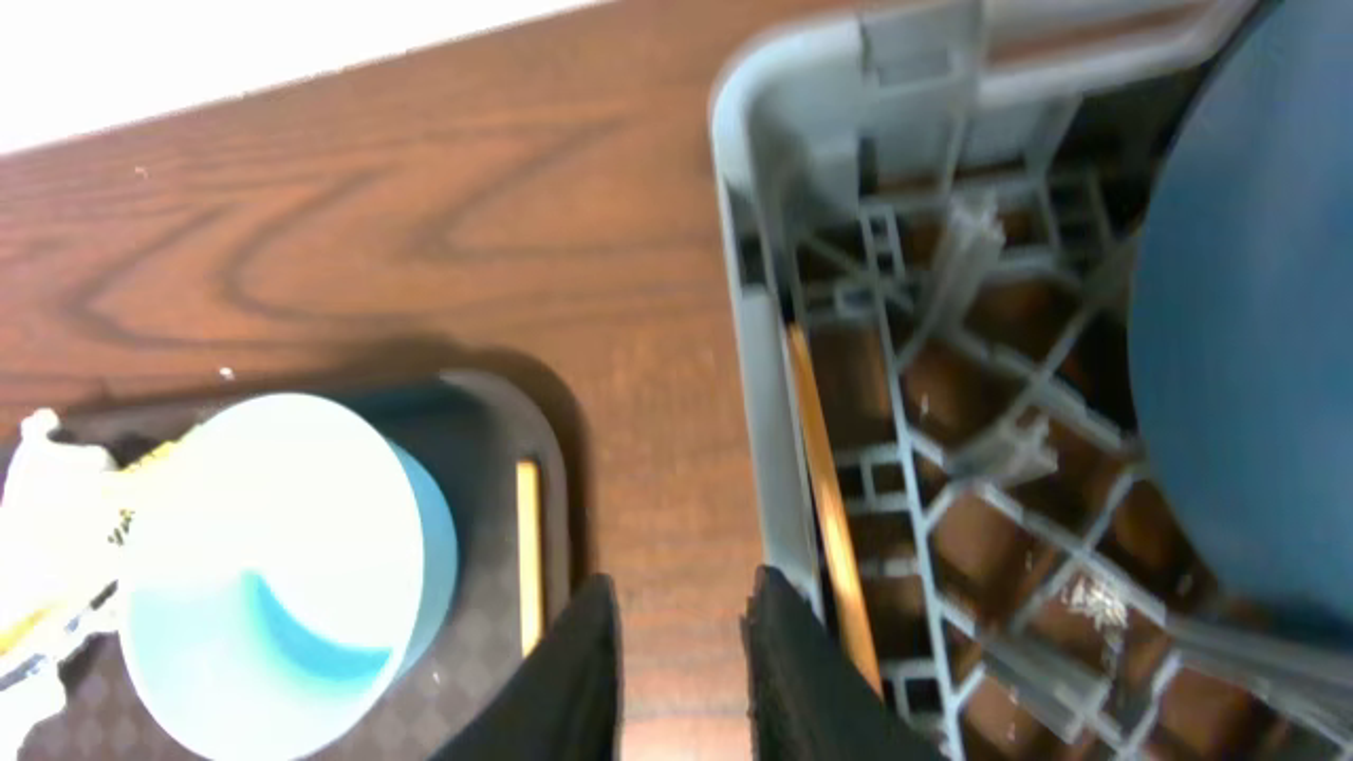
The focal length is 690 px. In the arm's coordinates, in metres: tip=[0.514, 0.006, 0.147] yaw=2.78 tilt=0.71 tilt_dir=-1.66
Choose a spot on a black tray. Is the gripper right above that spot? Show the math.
Black tray: pixel (468, 423)
Where the gripper would land: (771, 584)
Gap right in the picture ≈ -0.118 m
Gap up in the picture ≈ 0.060 m
Picture right, in the arm's axes = (cos(yaw), sin(yaw)) = (cos(2.78), sin(2.78)) = (-0.935, 0.354)
Picture up, in the arm's axes = (-sin(yaw), cos(yaw)) = (-0.354, -0.935)
Move = gap right · picture right + gap up · picture up = -0.118 · (-0.935, 0.354) + 0.060 · (-0.354, -0.935) = (0.089, -0.098) m
Goal = tip + move = (0.514, 0.006) + (0.089, -0.098) = (0.603, -0.092) m
Length of the move = √(0.089² + (-0.098)²) = 0.132 m
Lined up (within 0.02 m)? 0.132 ≥ 0.02, so no
